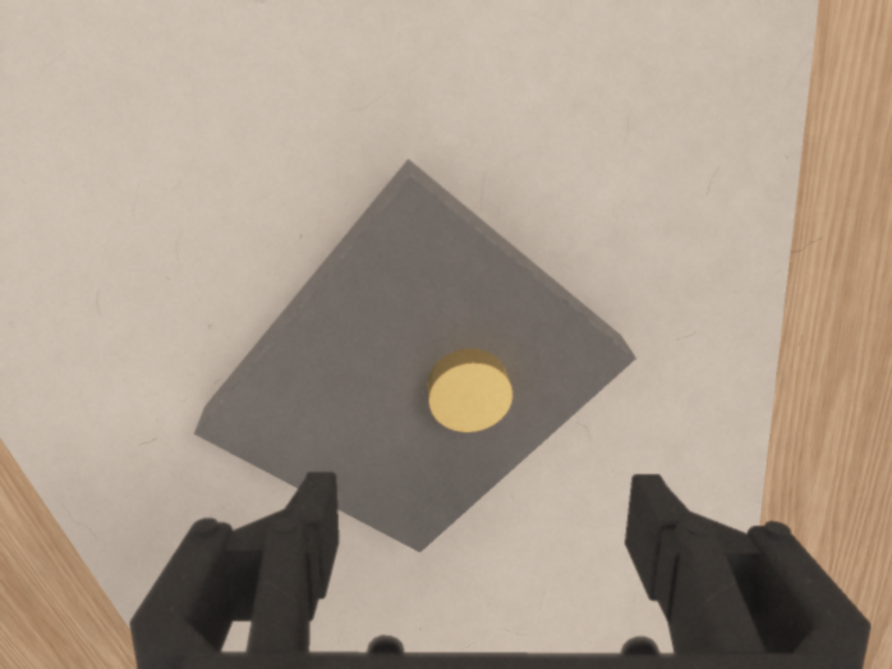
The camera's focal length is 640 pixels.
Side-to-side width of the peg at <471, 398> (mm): 24
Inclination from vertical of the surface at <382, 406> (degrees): 90
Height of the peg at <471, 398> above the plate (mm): 8
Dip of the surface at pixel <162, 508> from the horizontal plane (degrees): 0
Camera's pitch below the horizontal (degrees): 60
